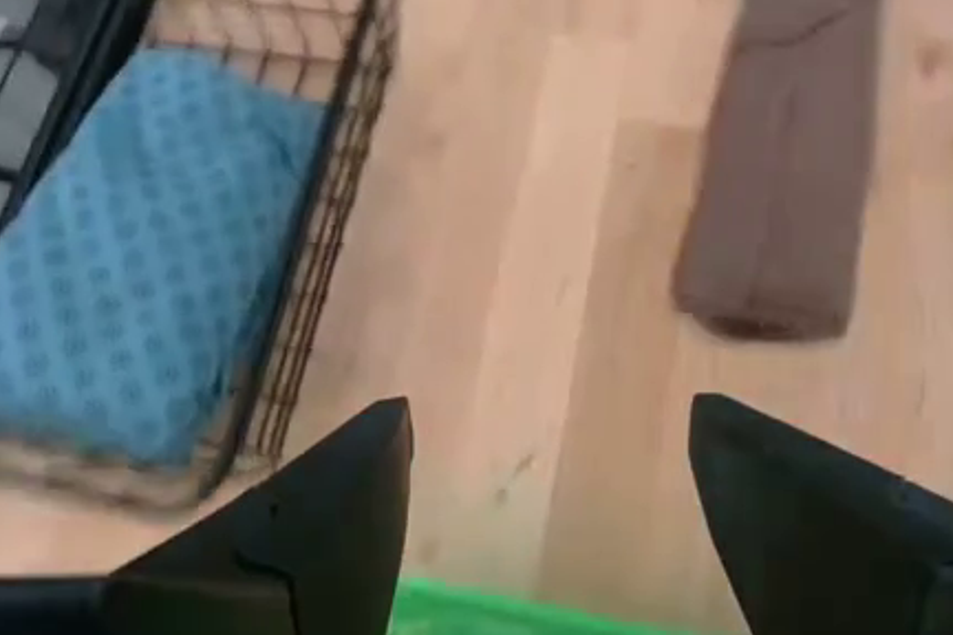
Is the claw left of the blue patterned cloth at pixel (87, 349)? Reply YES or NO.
NO
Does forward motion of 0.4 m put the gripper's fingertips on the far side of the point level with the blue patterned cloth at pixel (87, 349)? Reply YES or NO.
YES
